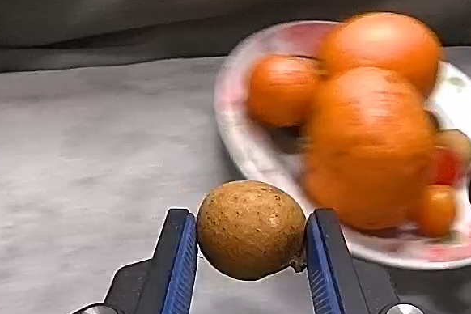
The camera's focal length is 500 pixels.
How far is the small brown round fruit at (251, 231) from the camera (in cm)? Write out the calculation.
True size ≈ 2.5 cm
Opposite edges: (251, 181), (251, 280)
Size in the image = 280 - 181 = 99 px
Depth = focal length · true size / size in the image = 500 · 2.5 / 99 = 12.6 cm
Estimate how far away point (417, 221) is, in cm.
22.2
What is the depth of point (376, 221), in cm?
20.4
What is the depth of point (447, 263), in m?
0.193
